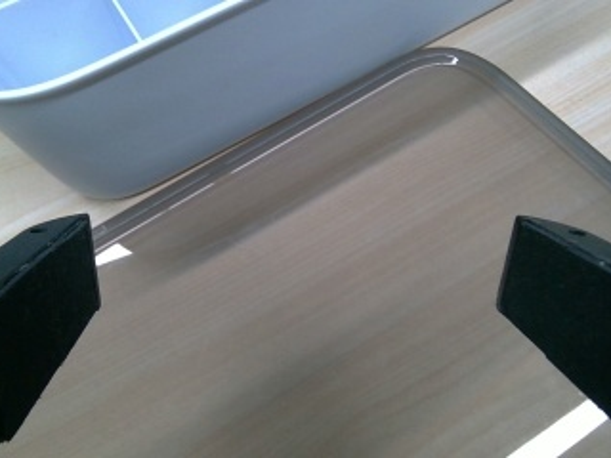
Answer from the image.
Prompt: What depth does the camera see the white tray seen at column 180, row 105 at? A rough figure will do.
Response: 15 cm

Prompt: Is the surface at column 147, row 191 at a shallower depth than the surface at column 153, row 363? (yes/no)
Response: no

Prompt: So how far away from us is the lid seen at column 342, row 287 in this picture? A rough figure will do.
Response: 17 cm

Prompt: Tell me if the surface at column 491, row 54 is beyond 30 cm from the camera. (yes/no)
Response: no

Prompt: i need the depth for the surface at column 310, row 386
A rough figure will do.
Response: 15 cm

